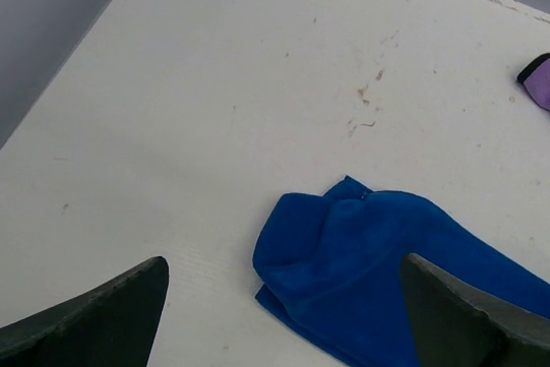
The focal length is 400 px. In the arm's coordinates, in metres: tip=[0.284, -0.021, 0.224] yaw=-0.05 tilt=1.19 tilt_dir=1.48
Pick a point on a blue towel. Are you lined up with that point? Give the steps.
Blue towel: pixel (381, 274)
Spot straight below the gripper: (265, 307)
Offset right in the image ≈ 0.106 m
Offset up in the image ≈ 0.030 m
Image right, in the arm's axes = (cos(yaw), sin(yaw)) = (cos(-0.05), sin(-0.05)) = (0.999, -0.050)
Image up, in the arm's axes = (-sin(yaw), cos(yaw)) = (0.050, 0.999)
Move = offset right × image right + offset up × image up = 0.106 × (0.999, -0.050) + 0.030 × (0.050, 0.999) = (0.107, 0.025) m
Goal = tip + move = (0.284, -0.021) + (0.107, 0.025) = (0.391, 0.004) m
Distance to move = √(0.107² + 0.025²) = 0.110 m
Lined up (within 0.02 m)? 0.110 ≥ 0.02, so no
